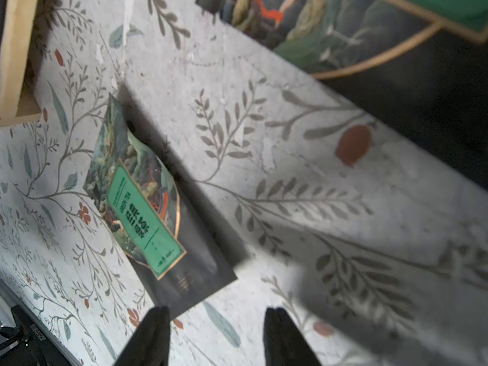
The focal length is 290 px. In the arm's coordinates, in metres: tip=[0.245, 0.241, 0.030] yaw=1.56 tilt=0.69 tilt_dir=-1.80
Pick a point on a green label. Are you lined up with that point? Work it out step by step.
Green label: pixel (143, 225)
Going straight down, the gripper lands at: (257, 284)
Error right in the image ≈ -0.058 m
Error up in the image ≈ 0.005 m
Image right, in the arm's axes = (cos(yaw), sin(yaw)) = (cos(1.56), sin(1.56)) = (0.011, 1.000)
Image up, in the arm's axes = (-sin(yaw), cos(yaw)) = (-1.000, 0.011)
Move = error right * image right + error up * image up = -0.058 * (0.011, 1.000) + 0.005 * (-1.000, 0.011) = (-0.006, -0.058) m
Goal = tip + move = (0.245, 0.241) + (-0.006, -0.058) = (0.239, 0.183) m
Length of the move = sqrt((-0.006)^2 + (-0.058)^2) = 0.058 m
Lined up (within 0.02 m)? 0.058 >= 0.02, so no
